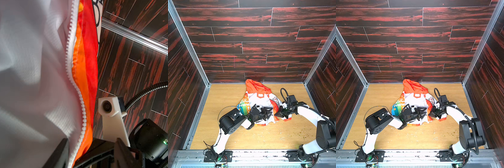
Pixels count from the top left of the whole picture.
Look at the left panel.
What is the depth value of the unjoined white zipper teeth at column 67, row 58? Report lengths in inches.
3.6

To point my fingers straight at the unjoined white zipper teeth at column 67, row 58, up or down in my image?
up

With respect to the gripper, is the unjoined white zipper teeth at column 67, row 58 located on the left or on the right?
left

